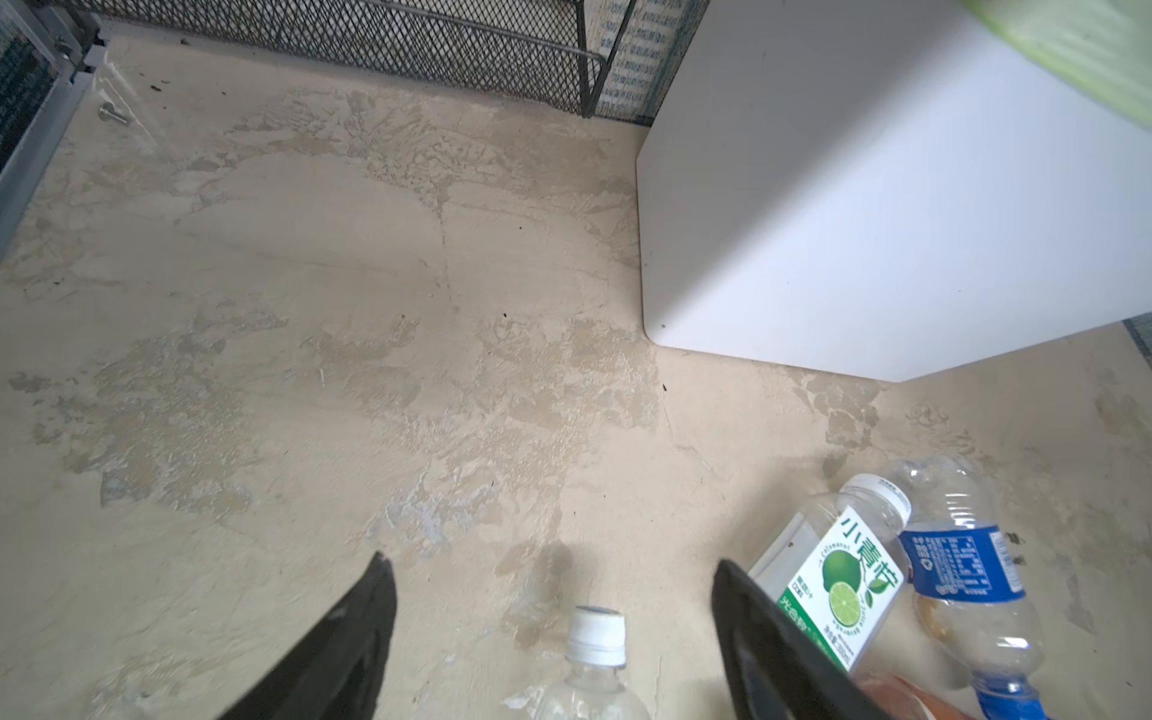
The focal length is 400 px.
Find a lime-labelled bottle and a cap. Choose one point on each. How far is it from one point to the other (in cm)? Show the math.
Lime-labelled bottle: at (830, 571), depth ≈ 25.4 cm
Cap: at (597, 623), depth ≈ 21.0 cm
Difference across the image ≈ 15.2 cm
Depth difference = 25.4 - 21.0 = 4.4 cm
Straight-line distance = sqrt(difference across the image^2 + depth difference^2) = sqrt(15.2^2 + 4.4^2) = 15.8 cm
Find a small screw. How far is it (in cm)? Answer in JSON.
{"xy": [105, 111], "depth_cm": 29.1}
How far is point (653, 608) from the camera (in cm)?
25.8
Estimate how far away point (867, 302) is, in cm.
25.1
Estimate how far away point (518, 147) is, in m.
0.37
